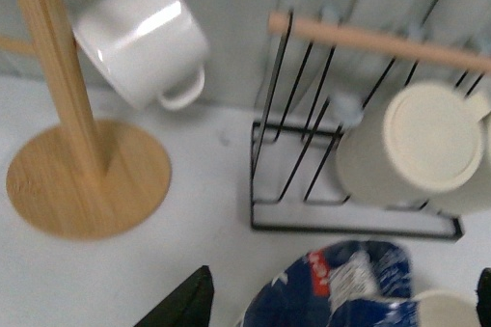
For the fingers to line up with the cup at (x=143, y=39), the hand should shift 0.107 m to the left.
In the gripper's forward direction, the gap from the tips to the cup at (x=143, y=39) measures 0.175 m.
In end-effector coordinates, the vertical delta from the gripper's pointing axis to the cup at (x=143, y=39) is 0.032 m up.
